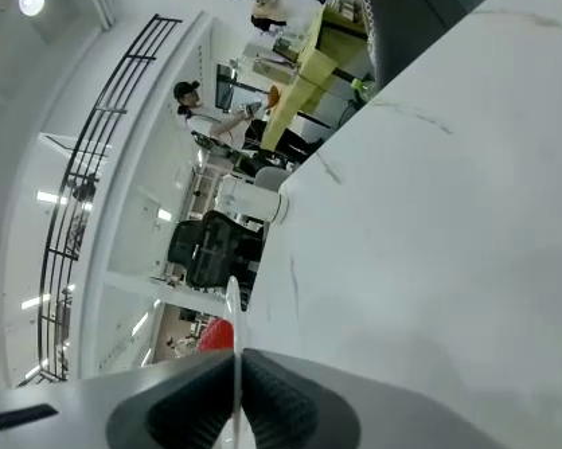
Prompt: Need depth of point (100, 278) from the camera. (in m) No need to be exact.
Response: 2.2 m

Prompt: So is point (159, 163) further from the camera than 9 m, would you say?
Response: No

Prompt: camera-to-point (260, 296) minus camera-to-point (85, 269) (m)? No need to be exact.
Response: -1.5 m

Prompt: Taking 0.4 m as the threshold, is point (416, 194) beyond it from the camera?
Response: No

